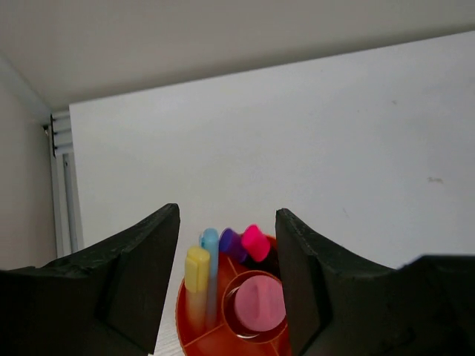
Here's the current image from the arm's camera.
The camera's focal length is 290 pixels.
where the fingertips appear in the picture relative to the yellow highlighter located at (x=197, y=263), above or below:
above
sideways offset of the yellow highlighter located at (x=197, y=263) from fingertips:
left 3.0cm
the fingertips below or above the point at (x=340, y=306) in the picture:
above
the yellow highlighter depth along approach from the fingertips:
2.6cm
